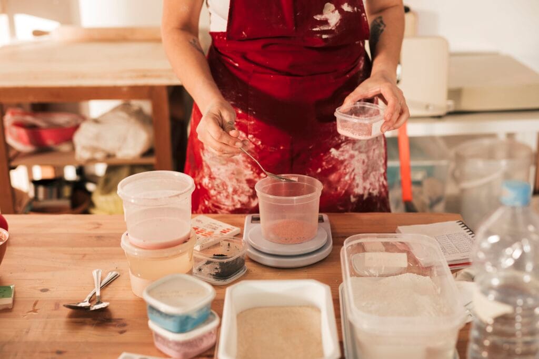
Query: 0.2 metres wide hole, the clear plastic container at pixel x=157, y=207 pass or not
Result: Yes.
